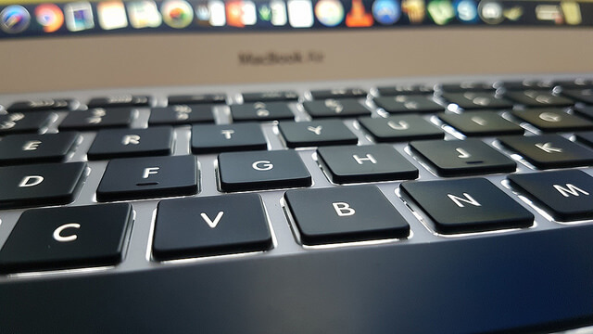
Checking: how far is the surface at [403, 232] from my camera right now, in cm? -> 8.2
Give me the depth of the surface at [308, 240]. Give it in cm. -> 8.0
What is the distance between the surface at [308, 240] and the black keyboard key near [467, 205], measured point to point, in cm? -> 2.5
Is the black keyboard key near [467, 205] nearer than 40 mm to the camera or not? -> Nope
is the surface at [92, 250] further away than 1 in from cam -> Yep
